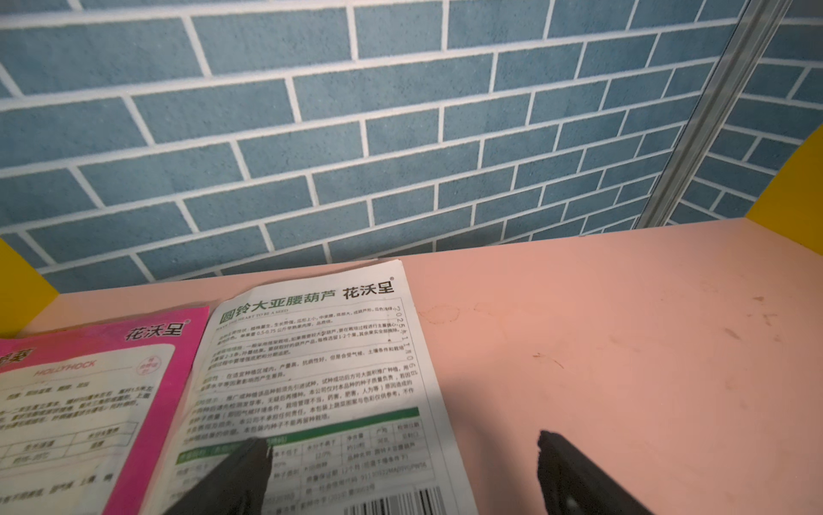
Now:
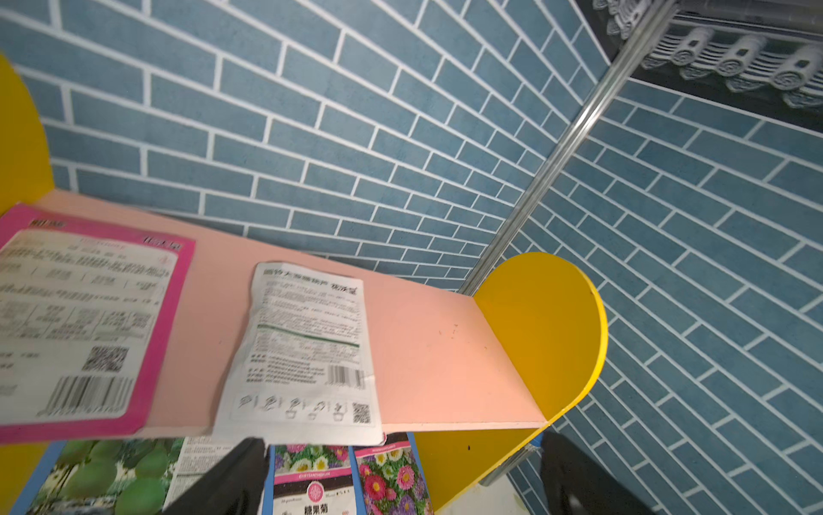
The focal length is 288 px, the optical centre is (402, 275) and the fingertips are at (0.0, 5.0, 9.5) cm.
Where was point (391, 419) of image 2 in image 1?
out of view
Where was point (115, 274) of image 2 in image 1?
[60, 426]
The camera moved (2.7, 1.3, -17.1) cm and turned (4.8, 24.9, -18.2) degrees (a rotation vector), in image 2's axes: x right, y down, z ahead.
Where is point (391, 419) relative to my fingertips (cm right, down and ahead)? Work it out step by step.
Match in image 1: out of view, so can't triangulate
Depth ≈ 24.1 cm
Right of the camera ≈ -0.9 cm
Down from the camera ≈ 11.2 cm
From the fingertips = (right, down, depth) − fingertips = (-0.9, 11.2, 24.1) − (0.0, 5.0, 9.5) = (-0.9, 6.2, 14.6) cm
Is that point where the fingertips would close? no
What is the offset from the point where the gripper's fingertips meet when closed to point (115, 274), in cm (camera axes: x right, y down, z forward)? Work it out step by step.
Match in image 1: (60, 426)
Lens distortion: small
With the camera's turn undone = (60, 426) rotated by (-4.8, -24.9, 18.2) degrees = (-904, 381)
Shift in x = -904 − 115 = -1019 px
Pixels from centre = -904 − 402 = -1306 px
Depth = (focal length × move right − pixels from centre × move ahead) / shift = (288 × 2.7 − (-1306) × (-17.1)) / (-1019) = (777.6 − 22332.6) / (-1019) = -21555 / (-1019) = 21.2 cm
Right of the camera = (x − centre x) × depth / focal length = (115 − 402) × 21.2 / 288 = -21.1 cm
Down from the camera = (y − centre y) × depth / focal length = (274 − 275) × 21.2 / 288 = -0.1 cm
From the fingertips = (right, down, depth) − fingertips = (-21.1, -0.1, 21.2) − (0.0, 5.0, 9.5) = (-21.1, -5.1, 11.7) cm
Is that point where the fingertips would close? no
